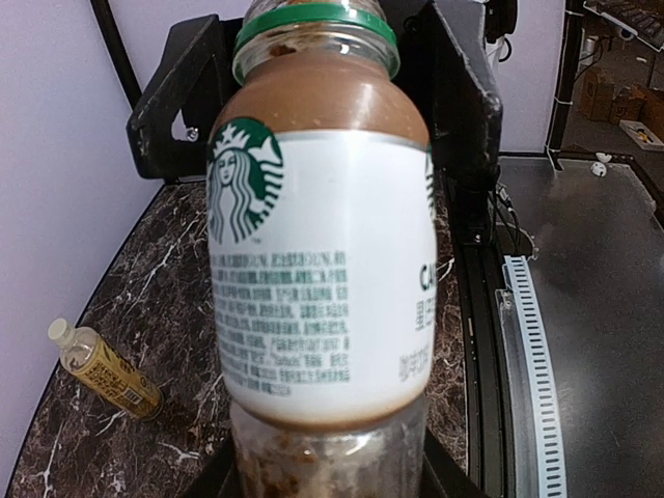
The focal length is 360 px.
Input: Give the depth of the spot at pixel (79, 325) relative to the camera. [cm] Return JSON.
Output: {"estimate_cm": 59.2}
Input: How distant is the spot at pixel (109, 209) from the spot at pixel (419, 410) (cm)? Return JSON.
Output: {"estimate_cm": 85.9}
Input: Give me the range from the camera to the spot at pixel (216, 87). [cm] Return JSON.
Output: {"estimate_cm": 11.8}
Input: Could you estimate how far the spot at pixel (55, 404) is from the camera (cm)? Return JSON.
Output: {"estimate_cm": 46.8}
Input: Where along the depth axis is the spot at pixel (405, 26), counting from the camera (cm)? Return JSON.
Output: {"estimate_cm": 11.6}
